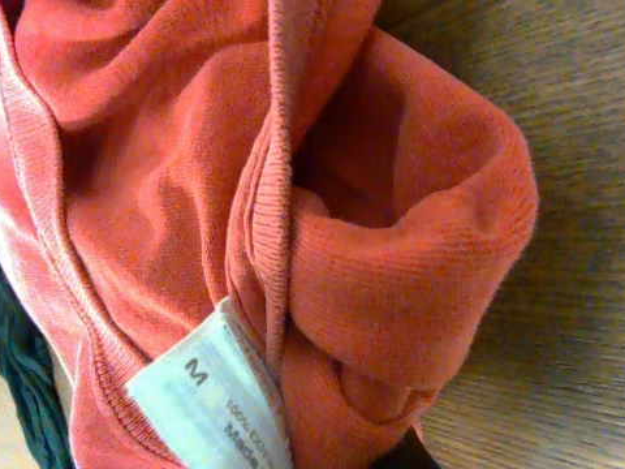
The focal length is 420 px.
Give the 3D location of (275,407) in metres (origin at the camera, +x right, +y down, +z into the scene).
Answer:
(-0.007, 0.031, 0.077)

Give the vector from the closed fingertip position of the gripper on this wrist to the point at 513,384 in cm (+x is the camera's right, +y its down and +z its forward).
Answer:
(4.4, 0.0, 0.1)

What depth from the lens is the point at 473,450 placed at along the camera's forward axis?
108mm

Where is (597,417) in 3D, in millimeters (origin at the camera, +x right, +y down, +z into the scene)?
(58, 38, 85)

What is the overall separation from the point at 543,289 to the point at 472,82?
46 millimetres

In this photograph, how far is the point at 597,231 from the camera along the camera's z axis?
0.254 feet

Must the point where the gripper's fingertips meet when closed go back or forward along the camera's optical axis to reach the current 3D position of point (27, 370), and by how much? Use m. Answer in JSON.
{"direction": "forward", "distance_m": 0.395}

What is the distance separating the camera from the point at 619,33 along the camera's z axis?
6.9 centimetres

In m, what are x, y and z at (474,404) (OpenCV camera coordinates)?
(0.041, 0.043, 0.104)

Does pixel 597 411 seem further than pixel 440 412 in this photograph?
No

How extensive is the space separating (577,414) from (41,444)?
616 mm

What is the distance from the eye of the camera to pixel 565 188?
80mm

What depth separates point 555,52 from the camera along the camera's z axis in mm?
76

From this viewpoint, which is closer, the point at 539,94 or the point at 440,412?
the point at 539,94

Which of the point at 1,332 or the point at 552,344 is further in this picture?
the point at 1,332

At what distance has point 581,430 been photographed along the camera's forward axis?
0.087m

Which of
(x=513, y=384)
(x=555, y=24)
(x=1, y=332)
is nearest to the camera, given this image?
(x=555, y=24)

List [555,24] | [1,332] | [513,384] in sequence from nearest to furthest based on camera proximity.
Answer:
[555,24]
[513,384]
[1,332]

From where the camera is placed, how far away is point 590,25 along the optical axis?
0.234ft

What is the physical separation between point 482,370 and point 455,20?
0.080 metres

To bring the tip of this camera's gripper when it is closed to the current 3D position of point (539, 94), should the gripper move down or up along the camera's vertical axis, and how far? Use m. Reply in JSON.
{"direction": "up", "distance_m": 0.061}

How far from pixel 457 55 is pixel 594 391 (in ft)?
0.246

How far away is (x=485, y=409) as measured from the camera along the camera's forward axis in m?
0.103

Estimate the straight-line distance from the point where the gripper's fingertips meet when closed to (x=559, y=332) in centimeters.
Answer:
5.2

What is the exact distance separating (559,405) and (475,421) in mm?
22

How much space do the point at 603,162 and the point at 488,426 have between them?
0.067 m

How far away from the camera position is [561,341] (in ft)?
0.283
